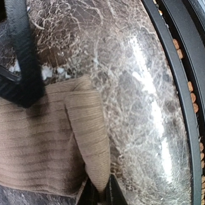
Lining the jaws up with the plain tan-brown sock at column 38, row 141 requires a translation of 4.6 centimetres left and 1.8 centimetres up.
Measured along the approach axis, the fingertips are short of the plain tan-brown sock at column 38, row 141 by 1.7 centimetres.
